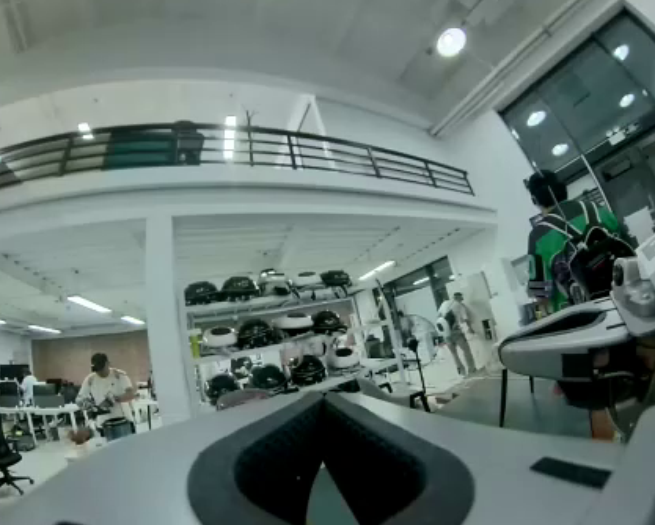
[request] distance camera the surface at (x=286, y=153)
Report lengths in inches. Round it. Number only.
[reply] 109
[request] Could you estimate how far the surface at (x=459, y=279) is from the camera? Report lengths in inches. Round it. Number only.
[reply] 181
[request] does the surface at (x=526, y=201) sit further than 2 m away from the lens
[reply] Yes
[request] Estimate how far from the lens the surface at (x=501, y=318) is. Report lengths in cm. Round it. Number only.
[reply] 379
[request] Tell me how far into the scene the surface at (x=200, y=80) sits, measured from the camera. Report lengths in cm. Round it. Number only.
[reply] 275
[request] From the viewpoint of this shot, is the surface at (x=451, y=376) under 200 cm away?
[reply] No
